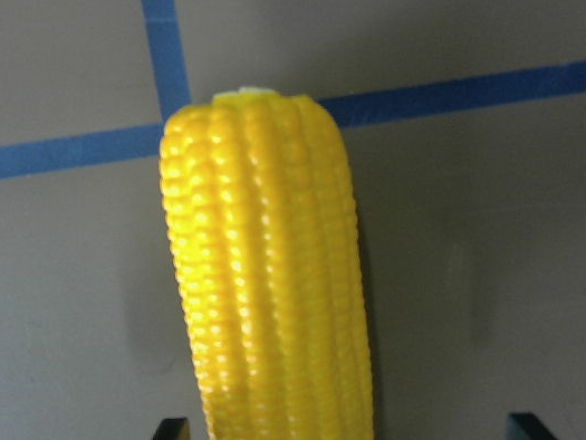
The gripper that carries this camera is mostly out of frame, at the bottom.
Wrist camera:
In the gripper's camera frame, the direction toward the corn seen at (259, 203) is up.
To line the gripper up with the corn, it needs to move 2.2cm to the left.
